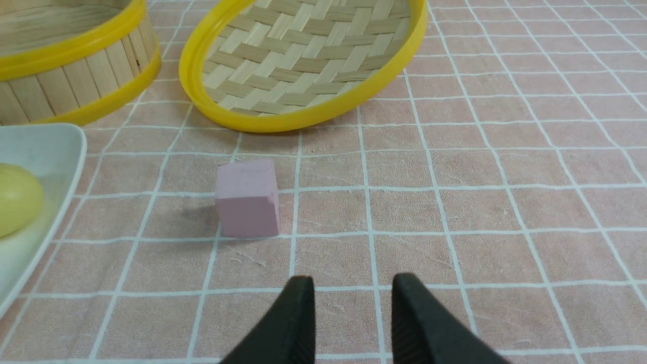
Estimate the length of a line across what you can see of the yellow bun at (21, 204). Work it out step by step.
Physical size ≈ 3.7 cm
Edges: (21, 168), (21, 228)
Size in pixels = 228 − 168 = 60 px
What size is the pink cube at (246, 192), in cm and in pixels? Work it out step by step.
Physical size ≈ 4.7 cm
Edges: (243, 161), (251, 237)
Size in pixels = √((251 − 243)² + (237 − 161)²) = 76 px
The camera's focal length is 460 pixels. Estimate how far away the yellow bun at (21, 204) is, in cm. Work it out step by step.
Depth = focal length × physical size / size in pixels = 460 × 3.7 / 60 = 28.4 cm
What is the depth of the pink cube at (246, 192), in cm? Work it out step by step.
Depth = focal length × physical size / size in pixels = 460 × 4.7 / 76 = 28.4 cm
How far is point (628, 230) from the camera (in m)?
0.288
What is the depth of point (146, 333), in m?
0.241
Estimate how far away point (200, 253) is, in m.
0.279
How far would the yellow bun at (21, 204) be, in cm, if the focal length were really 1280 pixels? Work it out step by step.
Depth = focal length × physical size / size in pixels = 1280 × 3.7 / 60 = 78.9 cm
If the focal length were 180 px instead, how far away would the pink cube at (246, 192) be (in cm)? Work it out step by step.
Depth = focal length × physical size / size in pixels = 180 × 4.7 / 76 = 11.1 cm
